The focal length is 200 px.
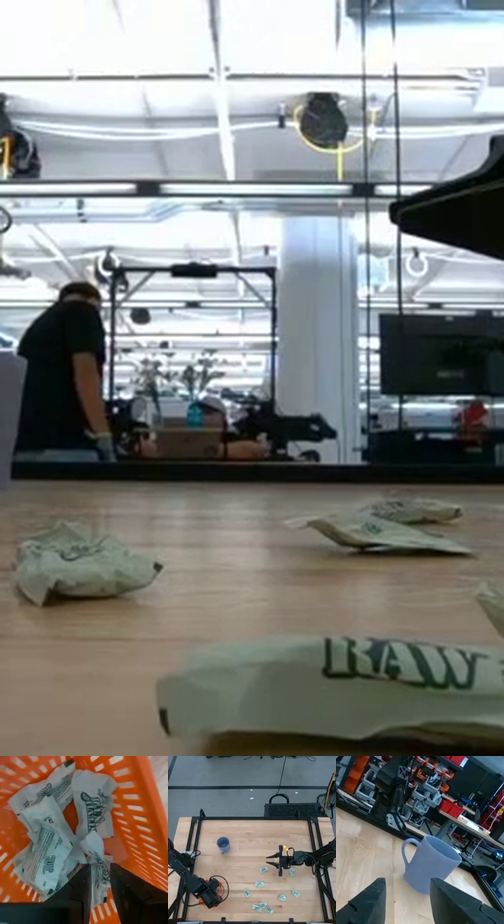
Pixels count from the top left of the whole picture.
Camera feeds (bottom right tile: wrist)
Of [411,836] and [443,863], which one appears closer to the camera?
[443,863]

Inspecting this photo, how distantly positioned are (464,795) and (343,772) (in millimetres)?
3091

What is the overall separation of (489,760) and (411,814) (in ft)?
11.117

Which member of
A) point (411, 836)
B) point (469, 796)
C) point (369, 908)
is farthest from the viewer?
point (469, 796)

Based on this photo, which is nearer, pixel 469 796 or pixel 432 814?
pixel 432 814

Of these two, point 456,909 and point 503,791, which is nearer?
point 456,909

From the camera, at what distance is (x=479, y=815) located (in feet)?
12.528

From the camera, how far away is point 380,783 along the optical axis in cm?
56.0

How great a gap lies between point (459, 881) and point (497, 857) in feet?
13.701

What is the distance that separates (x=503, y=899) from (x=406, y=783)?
126.33 inches

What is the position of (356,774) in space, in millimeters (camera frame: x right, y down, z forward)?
(-748, -768, 2340)

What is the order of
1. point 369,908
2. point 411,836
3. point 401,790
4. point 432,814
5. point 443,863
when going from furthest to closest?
point 432,814, point 411,836, point 401,790, point 443,863, point 369,908

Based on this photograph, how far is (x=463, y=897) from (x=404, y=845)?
332mm

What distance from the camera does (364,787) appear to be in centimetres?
224.3

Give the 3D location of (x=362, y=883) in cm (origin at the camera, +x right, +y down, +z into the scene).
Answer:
(-10.0, 7.4, 33.6)

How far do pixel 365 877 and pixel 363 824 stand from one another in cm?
23.3

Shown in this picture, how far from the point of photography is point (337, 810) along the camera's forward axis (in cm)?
54.3

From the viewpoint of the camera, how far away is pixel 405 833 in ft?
2.034

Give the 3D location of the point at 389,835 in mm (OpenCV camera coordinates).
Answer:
(-93, -13, 596)

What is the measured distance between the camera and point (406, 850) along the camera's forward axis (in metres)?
0.573

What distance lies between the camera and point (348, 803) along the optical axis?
1.852ft

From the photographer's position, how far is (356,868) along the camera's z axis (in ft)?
1.194

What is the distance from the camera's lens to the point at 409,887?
41.3 centimetres
